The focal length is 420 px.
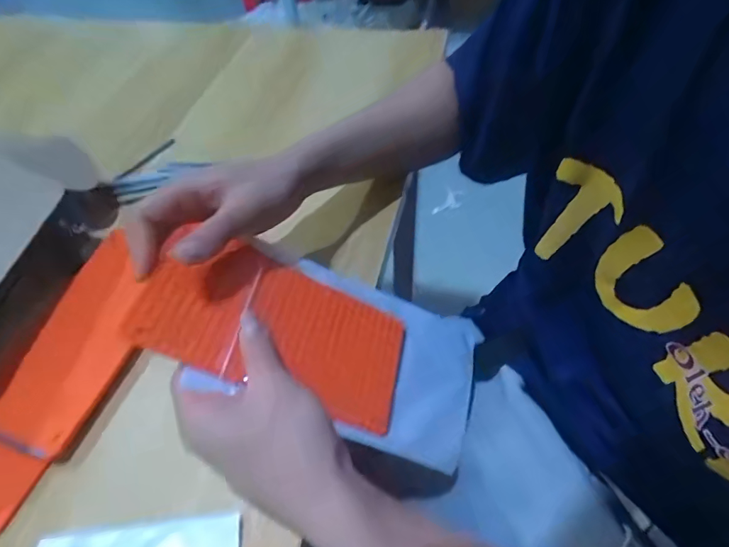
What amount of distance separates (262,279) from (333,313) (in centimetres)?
6.2

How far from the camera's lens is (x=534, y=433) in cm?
35.9

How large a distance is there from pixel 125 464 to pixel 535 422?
13.19 inches

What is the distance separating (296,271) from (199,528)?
18.7 cm

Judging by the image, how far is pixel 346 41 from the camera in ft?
1.987

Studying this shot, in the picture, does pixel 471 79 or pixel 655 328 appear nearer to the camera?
pixel 655 328

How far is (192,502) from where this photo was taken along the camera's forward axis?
340 millimetres

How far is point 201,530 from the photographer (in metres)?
0.277

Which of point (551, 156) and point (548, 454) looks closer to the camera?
point (551, 156)

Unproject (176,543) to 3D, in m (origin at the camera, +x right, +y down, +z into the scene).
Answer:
(-0.122, 0.175, 0.274)

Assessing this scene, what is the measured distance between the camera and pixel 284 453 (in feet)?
0.732

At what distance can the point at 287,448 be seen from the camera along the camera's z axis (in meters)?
0.224

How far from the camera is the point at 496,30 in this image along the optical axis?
1.068 feet

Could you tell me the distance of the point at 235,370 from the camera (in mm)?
276

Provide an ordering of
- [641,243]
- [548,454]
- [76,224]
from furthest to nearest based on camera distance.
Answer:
[76,224]
[548,454]
[641,243]

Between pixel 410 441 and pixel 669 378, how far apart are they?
0.182 meters

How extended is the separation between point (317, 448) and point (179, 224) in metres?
0.182

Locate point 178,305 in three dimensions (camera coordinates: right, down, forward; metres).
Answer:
(-0.124, 0.021, 0.281)

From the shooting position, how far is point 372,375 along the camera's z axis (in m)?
0.326

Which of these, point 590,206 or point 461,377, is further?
point 461,377

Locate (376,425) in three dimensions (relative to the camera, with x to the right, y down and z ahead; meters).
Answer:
(0.009, 0.113, 0.313)

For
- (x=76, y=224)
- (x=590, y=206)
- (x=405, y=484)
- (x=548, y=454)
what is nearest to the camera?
(x=590, y=206)

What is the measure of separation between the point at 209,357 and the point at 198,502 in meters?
0.150
